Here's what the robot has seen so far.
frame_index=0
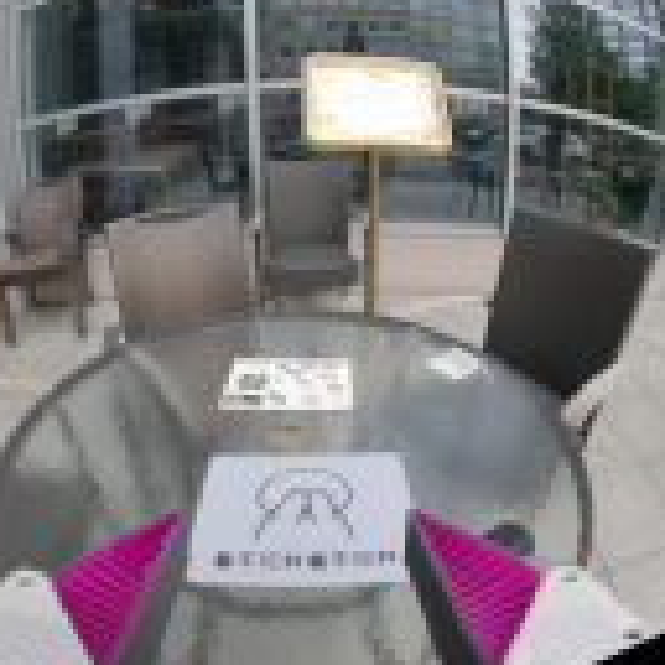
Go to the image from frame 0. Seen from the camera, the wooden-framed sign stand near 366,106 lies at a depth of 4.0ft.
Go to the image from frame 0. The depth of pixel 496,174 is 10.5ft.
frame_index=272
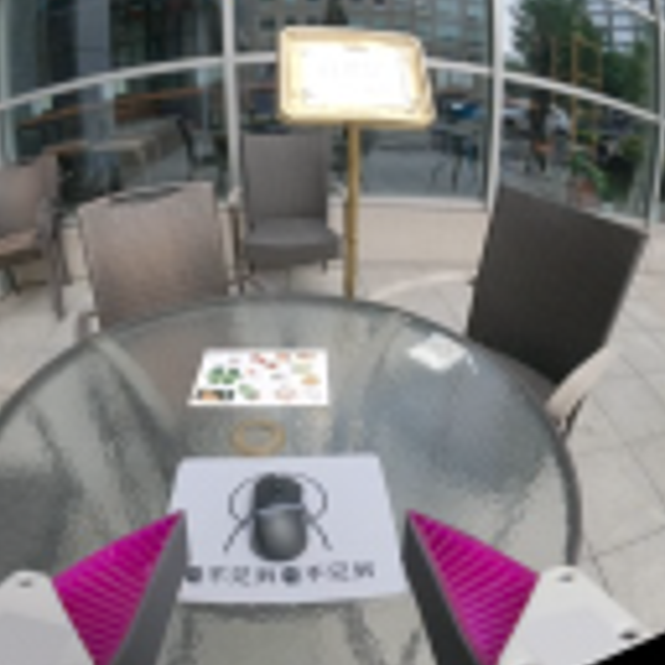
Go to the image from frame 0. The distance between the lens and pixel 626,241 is 3.6ft.
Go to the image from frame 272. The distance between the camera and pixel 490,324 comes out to 4.7ft.
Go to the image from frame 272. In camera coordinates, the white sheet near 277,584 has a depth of 1.4ft.
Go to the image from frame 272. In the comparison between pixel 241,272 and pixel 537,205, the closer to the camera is pixel 537,205.
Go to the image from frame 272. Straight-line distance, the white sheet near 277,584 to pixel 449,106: 10.7ft.
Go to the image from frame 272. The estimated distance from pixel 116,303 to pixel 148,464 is 3.5ft.
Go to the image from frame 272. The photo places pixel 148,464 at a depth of 1.9ft.
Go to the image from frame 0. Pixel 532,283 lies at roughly 4.5ft from the camera.
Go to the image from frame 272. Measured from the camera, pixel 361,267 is 10.5ft away.
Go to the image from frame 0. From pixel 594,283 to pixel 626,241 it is 0.5ft.
